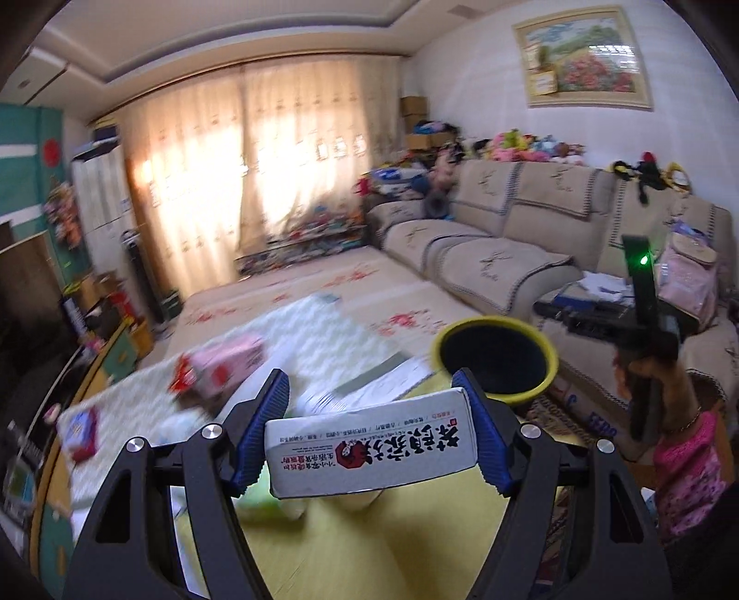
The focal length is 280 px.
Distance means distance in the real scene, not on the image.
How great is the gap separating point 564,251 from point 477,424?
165.1 centimetres

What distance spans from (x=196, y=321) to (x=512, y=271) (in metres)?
2.023

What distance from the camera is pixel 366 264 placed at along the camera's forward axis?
225.9 cm

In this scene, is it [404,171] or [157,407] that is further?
[404,171]

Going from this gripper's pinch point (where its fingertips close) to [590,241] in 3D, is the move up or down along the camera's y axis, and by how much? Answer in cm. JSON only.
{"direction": "up", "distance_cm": 37.0}

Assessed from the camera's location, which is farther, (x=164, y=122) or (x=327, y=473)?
(x=164, y=122)

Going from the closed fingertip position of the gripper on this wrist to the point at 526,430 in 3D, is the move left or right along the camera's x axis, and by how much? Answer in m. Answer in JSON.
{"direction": "right", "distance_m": 0.047}

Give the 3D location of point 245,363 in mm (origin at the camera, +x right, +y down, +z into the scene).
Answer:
(-177, 86, 379)

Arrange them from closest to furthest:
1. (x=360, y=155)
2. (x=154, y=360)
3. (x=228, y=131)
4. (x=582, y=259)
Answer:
(x=582, y=259) < (x=154, y=360) < (x=228, y=131) < (x=360, y=155)

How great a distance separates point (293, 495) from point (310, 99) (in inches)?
121.00

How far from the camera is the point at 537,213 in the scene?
1.455m

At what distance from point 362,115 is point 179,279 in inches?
99.89

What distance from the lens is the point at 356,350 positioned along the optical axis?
442mm

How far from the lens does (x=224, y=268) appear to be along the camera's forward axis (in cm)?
262.4

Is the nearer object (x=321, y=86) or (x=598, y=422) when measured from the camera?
(x=598, y=422)

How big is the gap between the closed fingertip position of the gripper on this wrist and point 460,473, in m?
0.197

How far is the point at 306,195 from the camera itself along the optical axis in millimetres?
2705

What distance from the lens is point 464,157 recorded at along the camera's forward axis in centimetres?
215.9

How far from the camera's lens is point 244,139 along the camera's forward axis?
7.267 ft

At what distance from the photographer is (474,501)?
0.207 m

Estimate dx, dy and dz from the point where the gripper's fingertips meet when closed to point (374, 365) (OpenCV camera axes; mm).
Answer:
(11, 54, 275)

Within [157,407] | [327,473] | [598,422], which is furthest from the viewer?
[598,422]

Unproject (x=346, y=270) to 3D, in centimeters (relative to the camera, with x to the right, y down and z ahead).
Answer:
(-16.4, -26.8, 220.5)

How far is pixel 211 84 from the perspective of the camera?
178.9 centimetres

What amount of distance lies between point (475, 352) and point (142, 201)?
3.026m

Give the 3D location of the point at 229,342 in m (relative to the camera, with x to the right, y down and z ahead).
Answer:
(-0.202, 0.056, 0.382)

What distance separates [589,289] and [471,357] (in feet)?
2.494
